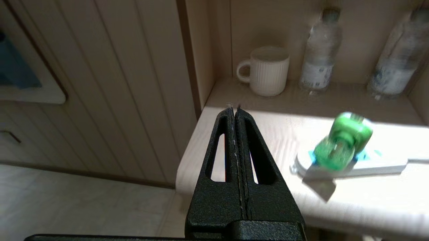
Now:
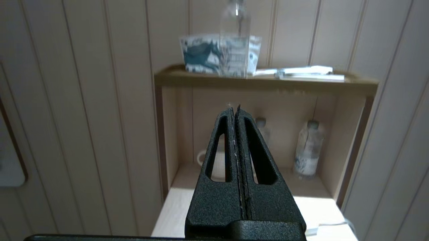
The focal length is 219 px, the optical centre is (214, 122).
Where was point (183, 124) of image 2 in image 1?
[218, 25]
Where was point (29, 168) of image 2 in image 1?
[65, 86]
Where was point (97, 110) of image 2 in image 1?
[113, 13]
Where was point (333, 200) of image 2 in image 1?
[428, 129]
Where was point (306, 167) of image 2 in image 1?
[391, 82]
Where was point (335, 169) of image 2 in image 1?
out of view
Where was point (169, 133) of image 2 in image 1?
[199, 36]
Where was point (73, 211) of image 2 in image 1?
[115, 128]
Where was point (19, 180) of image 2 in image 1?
[61, 98]
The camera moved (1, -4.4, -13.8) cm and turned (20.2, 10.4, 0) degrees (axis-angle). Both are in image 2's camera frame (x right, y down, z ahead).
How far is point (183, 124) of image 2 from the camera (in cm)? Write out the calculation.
In image 1: (218, 25)
Lens distortion: small
Corrected for the turn = (218, 25) rotated by (-20.2, -10.4, 0) degrees = (179, 107)
Disparity in y = 107 - 124 = -17 px
Pixels from centre = 107 - 122 = -15 px
Depth = (focal length × move down - pixels from centre × move ahead) / disparity = (219 × (-4.4) - (-15) × (-13.8)) / (-17) = (-963.6 - 207) / (-17) = -1170.6 / (-17) = 68.9 cm
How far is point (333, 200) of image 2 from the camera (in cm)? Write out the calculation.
In image 1: (428, 129)
Lens distortion: small
Corrected for the turn = (428, 129) rotated by (-20.2, -10.4, 0) degrees = (373, 204)
Disparity in x = 373 - 333 = 40 px
Pixels from centre = 373 - 214 = 159 px
Depth = (focal length × move right - pixels from centre × move ahead) / disparity = (219 × 1 - 159 × (-13.8)) / 40 = (219 - (-2194.2)) / 40 = 2413.2 / 40 = 60.3 cm
